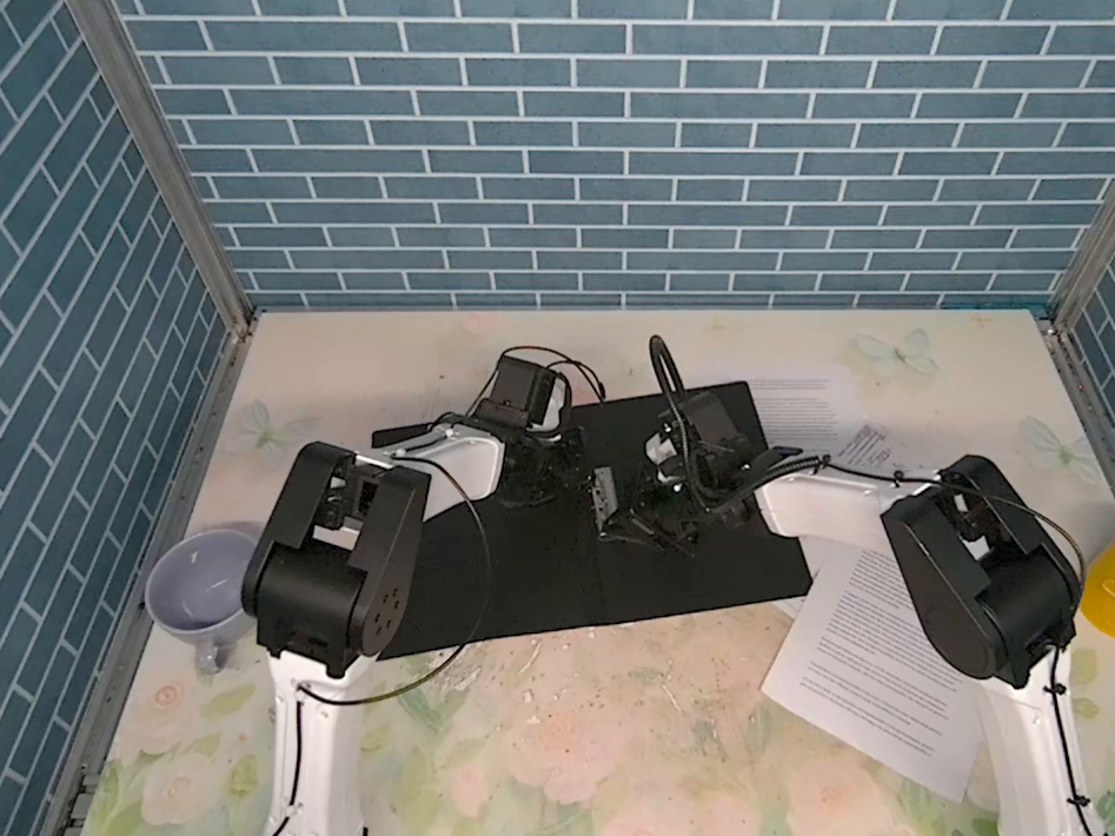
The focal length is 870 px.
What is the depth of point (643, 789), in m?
0.831
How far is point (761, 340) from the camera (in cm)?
122.6
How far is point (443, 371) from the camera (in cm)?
118.0
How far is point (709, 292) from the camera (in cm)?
126.5
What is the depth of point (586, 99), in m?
1.021
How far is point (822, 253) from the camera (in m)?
1.209
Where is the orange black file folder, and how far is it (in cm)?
(490, 562), 57.5 cm
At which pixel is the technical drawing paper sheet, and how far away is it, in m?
(869, 446), 1.091 m
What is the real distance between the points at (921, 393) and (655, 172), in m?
0.463
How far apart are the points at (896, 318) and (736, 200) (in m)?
0.304
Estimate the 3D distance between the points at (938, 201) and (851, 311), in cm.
21.1
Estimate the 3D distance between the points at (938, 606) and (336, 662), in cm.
40.2
